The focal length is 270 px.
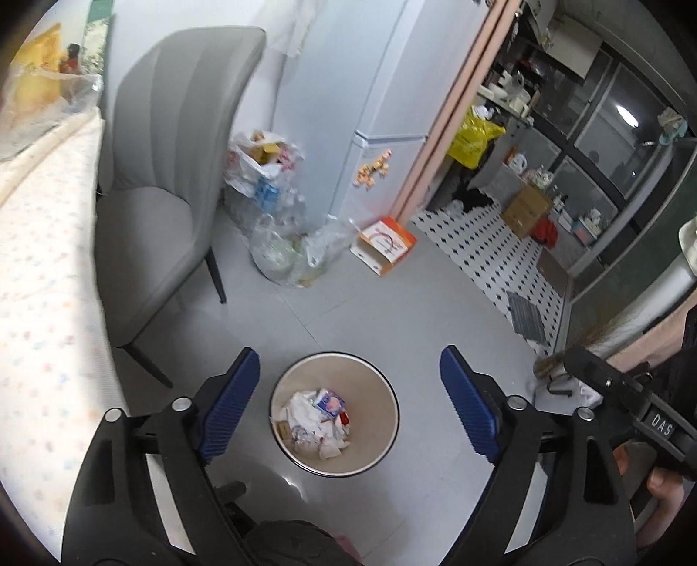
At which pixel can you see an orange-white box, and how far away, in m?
[386,245], 1.227 m

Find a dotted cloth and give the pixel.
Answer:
(39,283)

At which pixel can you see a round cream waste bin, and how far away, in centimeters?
(384, 427), 48.8 centimeters

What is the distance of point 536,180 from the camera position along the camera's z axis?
2.026 metres

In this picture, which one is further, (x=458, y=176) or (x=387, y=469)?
(x=458, y=176)

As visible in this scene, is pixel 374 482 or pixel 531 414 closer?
pixel 531 414

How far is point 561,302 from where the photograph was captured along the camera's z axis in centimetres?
174.5

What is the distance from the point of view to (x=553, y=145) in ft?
5.965

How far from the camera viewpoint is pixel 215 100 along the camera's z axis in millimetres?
384

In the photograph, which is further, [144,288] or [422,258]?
[422,258]

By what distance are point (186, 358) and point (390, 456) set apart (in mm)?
779

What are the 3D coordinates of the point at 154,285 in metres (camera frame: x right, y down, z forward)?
(-0.398, 0.014, 0.446)

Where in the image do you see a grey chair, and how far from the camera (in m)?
[170,173], 0.576 m

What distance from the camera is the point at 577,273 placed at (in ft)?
6.604

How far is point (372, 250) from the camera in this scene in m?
1.219

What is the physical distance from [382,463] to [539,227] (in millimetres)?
2474

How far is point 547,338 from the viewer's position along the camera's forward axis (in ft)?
4.616

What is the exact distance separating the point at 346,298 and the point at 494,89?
1.508 meters

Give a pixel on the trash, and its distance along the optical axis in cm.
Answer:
[315, 420], 61.0 cm

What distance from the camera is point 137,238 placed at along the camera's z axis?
489 mm

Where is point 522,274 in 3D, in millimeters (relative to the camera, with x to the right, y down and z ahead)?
(1320, -34, 1730)

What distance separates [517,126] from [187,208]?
2457mm
